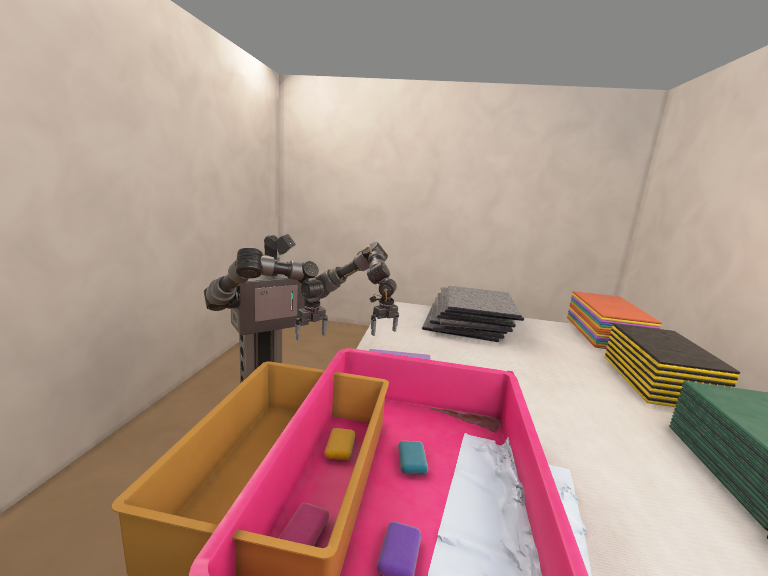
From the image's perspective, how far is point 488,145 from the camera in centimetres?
381.8

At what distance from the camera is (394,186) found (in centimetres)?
407.4

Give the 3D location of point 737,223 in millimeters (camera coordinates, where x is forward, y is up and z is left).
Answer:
(2455, 423, -2318)

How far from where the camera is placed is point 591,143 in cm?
366.2

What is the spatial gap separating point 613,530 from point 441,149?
3545 mm

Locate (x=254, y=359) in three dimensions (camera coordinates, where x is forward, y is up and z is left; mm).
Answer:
(2066, -395, 715)

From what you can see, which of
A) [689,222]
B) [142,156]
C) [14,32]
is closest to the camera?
[14,32]

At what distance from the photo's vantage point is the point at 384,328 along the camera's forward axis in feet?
8.055

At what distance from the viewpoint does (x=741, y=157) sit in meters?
2.488

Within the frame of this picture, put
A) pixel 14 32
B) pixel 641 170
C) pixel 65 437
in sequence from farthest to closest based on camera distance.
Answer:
pixel 641 170, pixel 65 437, pixel 14 32

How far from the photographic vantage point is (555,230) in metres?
3.914

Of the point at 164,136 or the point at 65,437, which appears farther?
the point at 164,136

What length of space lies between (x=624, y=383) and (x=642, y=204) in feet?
8.237

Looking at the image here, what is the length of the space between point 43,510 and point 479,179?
4.043 m

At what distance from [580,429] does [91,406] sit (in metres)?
2.625

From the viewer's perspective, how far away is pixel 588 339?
99.20 inches

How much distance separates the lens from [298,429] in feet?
3.553

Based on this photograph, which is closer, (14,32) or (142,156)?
(14,32)

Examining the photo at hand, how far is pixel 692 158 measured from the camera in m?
2.996

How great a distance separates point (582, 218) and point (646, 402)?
2532 mm

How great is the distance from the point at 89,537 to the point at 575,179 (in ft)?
14.634

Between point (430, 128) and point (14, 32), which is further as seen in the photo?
point (430, 128)

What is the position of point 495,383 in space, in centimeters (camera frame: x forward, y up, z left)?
(150.4, -38.4, -44.8)
